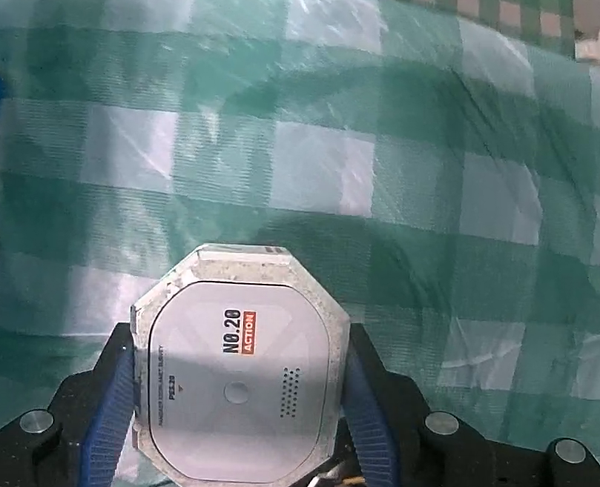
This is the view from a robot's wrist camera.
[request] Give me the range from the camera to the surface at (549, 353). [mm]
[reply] Roughly 164 mm
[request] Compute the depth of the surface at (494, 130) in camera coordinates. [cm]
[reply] Roughly 16 cm
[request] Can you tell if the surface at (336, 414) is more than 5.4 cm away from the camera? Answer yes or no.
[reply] Yes
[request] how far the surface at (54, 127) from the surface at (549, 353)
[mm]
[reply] Roughly 212 mm
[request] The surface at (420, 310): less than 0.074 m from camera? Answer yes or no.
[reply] No
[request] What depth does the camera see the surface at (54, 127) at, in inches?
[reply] Roughly 6 in
